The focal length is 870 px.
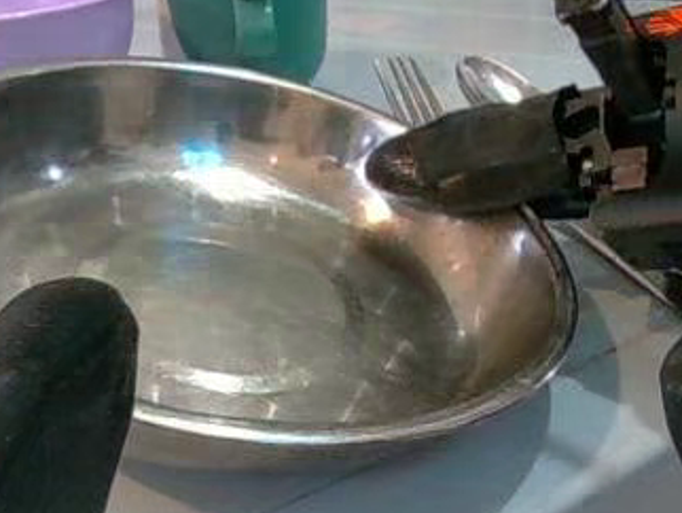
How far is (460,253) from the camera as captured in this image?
24.3 cm

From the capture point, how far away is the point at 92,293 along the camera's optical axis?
0.307ft

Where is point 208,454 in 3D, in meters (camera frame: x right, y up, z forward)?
(-0.024, -0.035, 0.153)

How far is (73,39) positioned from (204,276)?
0.329 feet

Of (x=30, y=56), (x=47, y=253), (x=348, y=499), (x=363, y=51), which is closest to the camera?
(x=348, y=499)

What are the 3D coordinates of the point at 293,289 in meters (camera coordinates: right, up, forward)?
(-0.013, -0.009, 0.244)

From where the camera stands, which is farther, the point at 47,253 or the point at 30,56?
the point at 30,56

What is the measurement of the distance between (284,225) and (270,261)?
0.056 feet

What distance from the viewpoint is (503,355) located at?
0.204m

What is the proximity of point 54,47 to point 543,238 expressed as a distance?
169 mm

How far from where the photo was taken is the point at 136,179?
10.20 inches

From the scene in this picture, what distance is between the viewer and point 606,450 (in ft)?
0.623

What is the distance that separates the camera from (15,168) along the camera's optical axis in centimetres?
23.0

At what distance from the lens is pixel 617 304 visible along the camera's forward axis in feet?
0.810

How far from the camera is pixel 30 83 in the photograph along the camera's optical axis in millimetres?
234

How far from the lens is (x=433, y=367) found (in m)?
0.216

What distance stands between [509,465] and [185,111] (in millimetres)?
152

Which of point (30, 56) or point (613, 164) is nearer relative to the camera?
point (613, 164)

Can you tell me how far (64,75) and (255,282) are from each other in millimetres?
78

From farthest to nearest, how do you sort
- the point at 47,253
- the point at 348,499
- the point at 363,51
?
the point at 363,51 > the point at 47,253 > the point at 348,499

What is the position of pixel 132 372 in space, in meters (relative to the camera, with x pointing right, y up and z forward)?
(-0.025, -0.014, 0.102)

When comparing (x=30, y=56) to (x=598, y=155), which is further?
(x=30, y=56)

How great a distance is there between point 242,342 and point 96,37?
0.430ft
